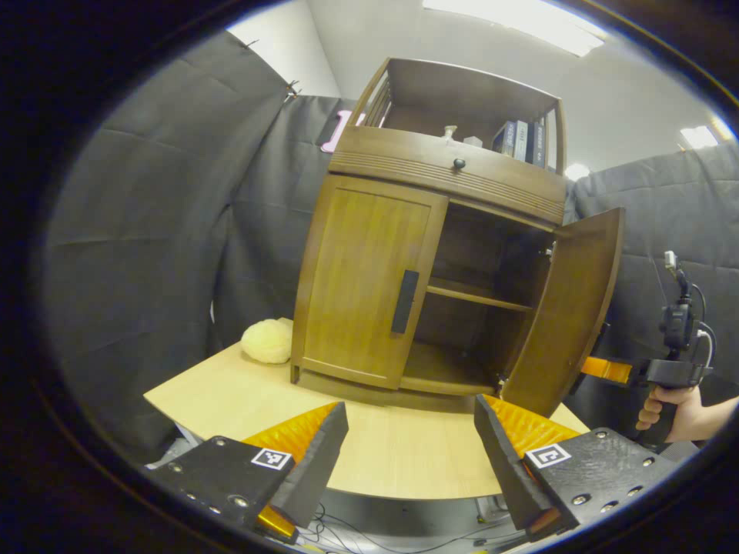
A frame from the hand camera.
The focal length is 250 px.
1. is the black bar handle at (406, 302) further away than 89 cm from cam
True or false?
false
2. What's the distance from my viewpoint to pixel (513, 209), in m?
Somewhere near 0.485 m.
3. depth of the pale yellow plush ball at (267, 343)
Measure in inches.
27.5 in.
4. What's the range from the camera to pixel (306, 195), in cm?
Estimated at 106.7 cm.
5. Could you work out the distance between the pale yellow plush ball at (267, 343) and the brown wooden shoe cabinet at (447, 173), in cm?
The distance is about 73.5 cm.
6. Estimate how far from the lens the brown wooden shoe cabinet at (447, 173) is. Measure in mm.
Roughly 498 mm from the viewpoint.
